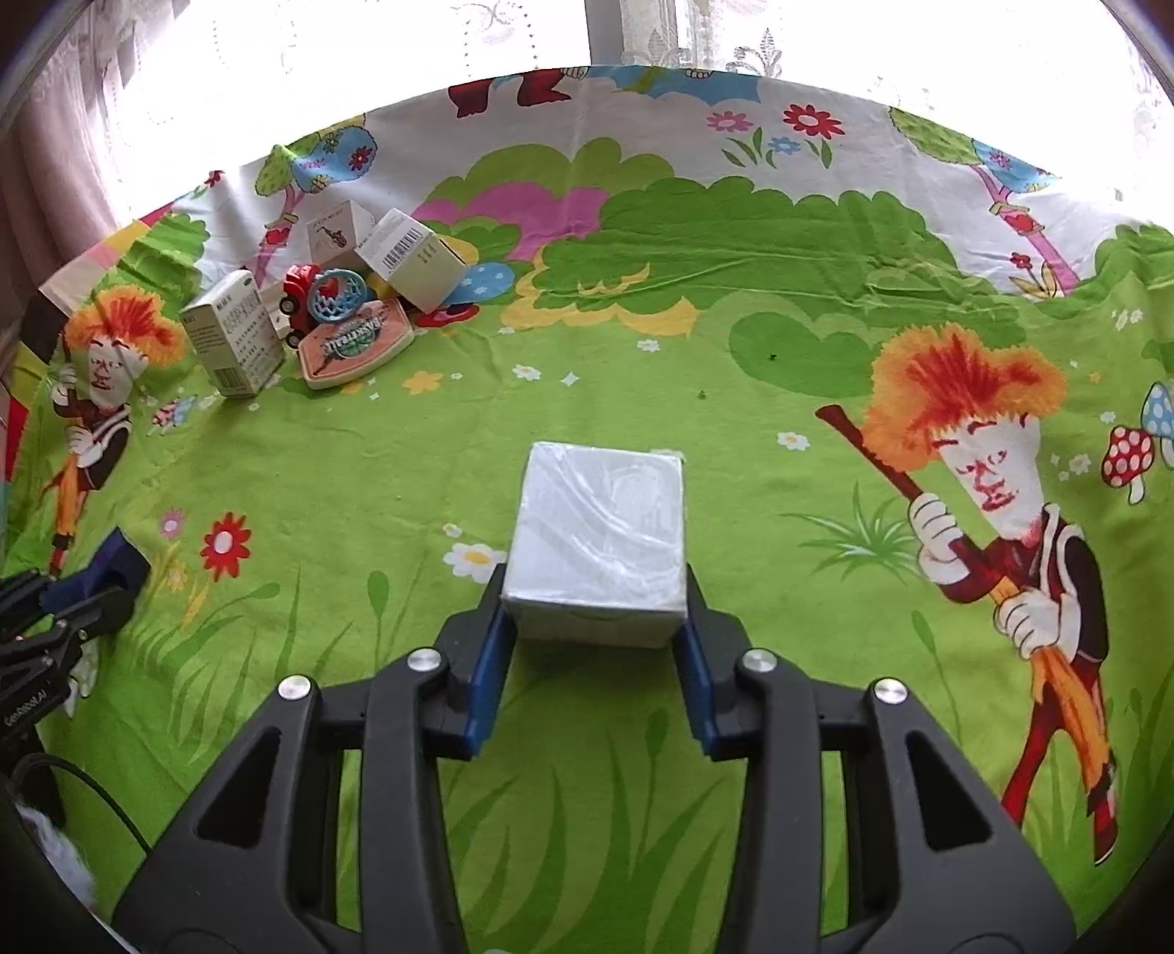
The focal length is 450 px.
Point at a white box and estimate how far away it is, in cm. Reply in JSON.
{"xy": [596, 551], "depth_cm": 9.4}
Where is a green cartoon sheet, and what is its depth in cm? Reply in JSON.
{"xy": [703, 260], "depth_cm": 22.8}
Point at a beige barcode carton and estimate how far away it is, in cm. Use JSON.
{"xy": [230, 329], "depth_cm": 18.3}
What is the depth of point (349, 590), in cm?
13.3
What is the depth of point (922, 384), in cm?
16.8
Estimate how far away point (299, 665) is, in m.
0.11
